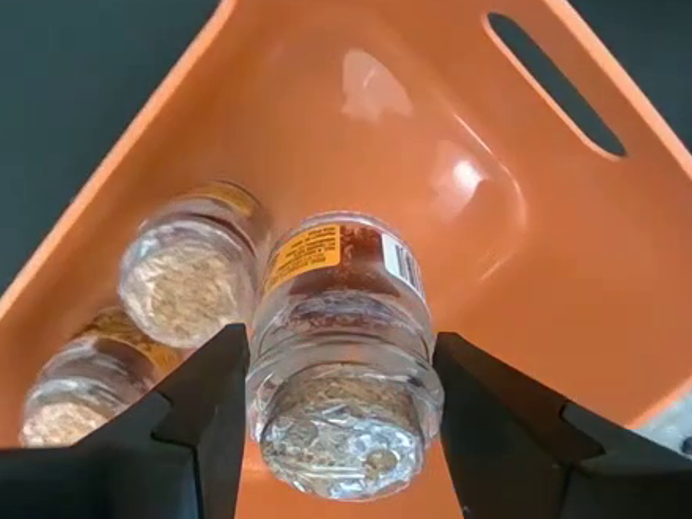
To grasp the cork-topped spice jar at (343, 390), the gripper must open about 3.3cm.
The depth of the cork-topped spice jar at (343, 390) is 8.6cm.
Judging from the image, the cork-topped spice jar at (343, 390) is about 6.2cm long.
